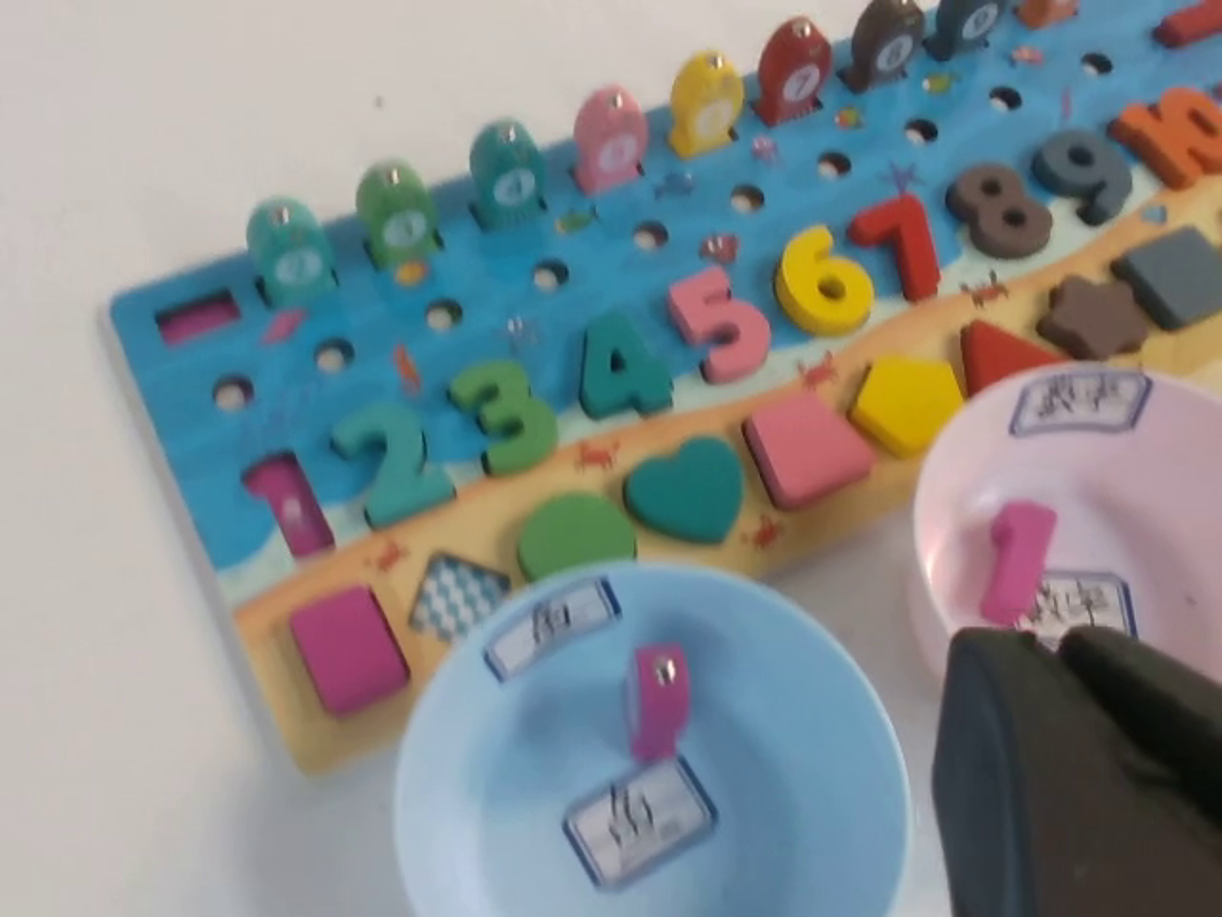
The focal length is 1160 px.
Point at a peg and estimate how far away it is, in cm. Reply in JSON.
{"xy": [613, 128], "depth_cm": 39.1}
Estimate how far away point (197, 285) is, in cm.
37.6
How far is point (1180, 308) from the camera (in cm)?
39.0
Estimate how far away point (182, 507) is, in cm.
34.1
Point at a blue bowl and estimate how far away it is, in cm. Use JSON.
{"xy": [527, 812], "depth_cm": 29.9}
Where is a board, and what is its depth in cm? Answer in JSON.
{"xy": [669, 335], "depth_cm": 37.8}
